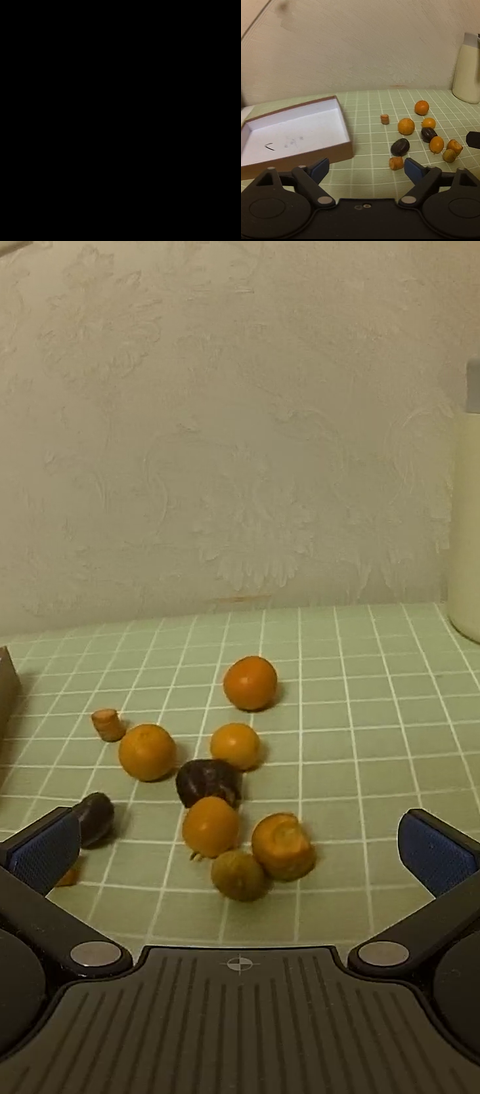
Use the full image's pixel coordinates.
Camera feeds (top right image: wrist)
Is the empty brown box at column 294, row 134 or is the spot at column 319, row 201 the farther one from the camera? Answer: the empty brown box at column 294, row 134
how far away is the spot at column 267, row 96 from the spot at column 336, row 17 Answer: 46.3cm
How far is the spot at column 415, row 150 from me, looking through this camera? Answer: 27.8cm
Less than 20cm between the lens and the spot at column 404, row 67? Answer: nope
